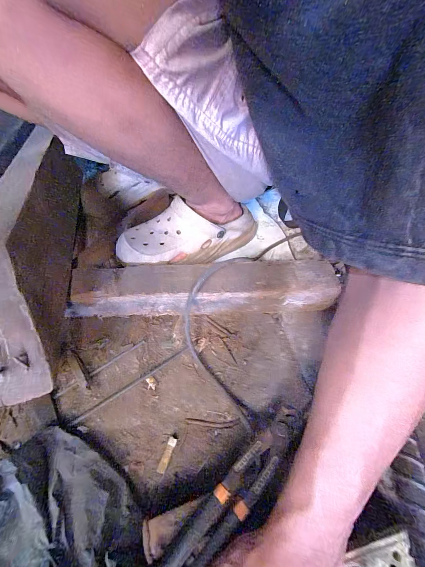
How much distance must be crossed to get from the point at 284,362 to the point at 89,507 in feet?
0.903

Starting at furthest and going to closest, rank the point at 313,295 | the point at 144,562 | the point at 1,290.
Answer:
1. the point at 313,295
2. the point at 1,290
3. the point at 144,562

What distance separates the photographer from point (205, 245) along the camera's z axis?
47.2cm

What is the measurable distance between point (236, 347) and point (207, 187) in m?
0.236

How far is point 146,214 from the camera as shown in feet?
2.119

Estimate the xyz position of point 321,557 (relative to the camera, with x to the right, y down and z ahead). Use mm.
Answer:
(76, 190, 175)

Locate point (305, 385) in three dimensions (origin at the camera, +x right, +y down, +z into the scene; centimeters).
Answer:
(12.0, 13.3, 33.0)

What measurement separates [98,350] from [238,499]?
27.2 cm

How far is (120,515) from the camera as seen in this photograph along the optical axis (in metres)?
0.242

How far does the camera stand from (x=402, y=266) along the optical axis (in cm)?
14.2

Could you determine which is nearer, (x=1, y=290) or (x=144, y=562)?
(x=144, y=562)

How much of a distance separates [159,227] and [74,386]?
288 mm

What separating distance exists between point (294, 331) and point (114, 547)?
32.0 cm

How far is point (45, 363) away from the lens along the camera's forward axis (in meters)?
0.281

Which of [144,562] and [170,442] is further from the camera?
[170,442]

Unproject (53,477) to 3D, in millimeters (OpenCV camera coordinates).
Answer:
(-170, 208, 264)

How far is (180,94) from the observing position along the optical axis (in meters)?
0.220

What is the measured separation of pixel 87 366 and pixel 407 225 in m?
0.404

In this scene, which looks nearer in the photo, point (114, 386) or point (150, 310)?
point (114, 386)

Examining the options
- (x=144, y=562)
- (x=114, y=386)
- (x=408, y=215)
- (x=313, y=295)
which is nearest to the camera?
(x=408, y=215)

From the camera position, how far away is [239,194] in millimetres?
426

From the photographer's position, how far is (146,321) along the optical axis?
42.3cm

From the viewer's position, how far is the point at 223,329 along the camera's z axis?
401 mm
